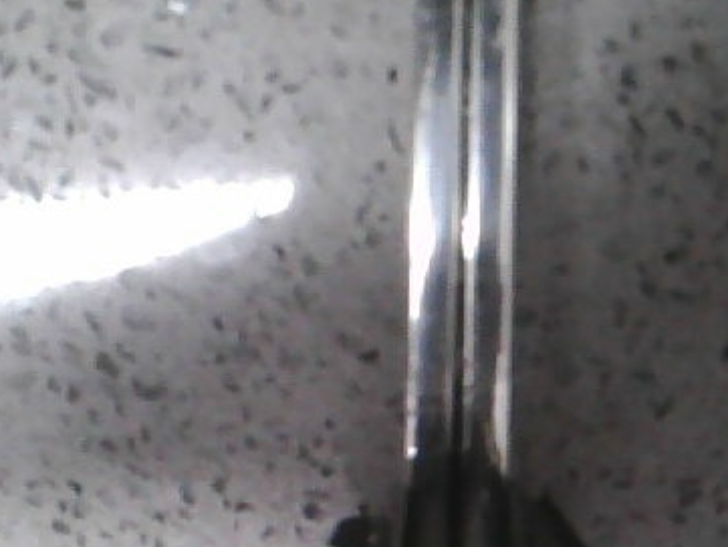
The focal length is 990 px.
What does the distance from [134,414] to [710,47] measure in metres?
0.079

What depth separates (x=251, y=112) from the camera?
4.35 inches

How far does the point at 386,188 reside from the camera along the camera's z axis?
112 mm

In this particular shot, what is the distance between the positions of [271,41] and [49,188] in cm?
3.0

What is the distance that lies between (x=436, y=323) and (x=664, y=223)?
0.029 meters

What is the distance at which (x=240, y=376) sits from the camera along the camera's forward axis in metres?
0.120

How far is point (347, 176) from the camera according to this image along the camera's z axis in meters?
0.112

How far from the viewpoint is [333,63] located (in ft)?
0.357

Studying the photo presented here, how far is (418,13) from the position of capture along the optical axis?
0.107 m

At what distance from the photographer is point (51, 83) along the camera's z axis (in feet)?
0.363

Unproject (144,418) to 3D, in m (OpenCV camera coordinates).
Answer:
(-0.026, 0.018, 0.122)

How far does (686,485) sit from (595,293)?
0.028 metres

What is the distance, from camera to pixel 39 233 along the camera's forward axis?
0.380 ft

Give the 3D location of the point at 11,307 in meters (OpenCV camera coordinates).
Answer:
(-0.041, 0.004, 0.118)

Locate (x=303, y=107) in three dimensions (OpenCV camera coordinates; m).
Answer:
(-0.007, -0.018, 0.110)

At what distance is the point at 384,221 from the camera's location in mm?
113
